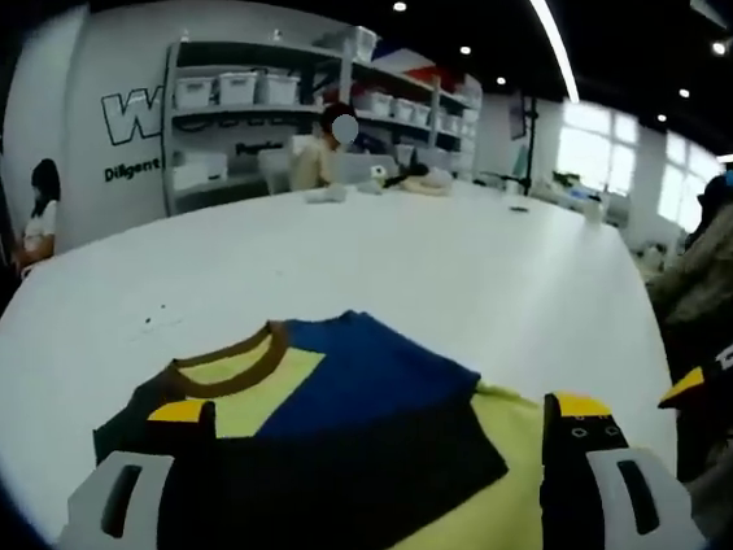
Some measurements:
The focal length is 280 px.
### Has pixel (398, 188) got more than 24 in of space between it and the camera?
yes

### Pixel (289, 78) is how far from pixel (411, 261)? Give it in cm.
Close to 206.7 cm.

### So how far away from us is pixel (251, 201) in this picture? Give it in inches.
About 33.7 in.

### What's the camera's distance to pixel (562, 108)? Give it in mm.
Somewhere near 3656 mm.

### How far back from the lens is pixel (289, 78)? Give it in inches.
Roughly 67.0 in from the viewpoint.

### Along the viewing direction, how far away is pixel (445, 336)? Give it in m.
Roughly 0.294 m from the viewpoint.

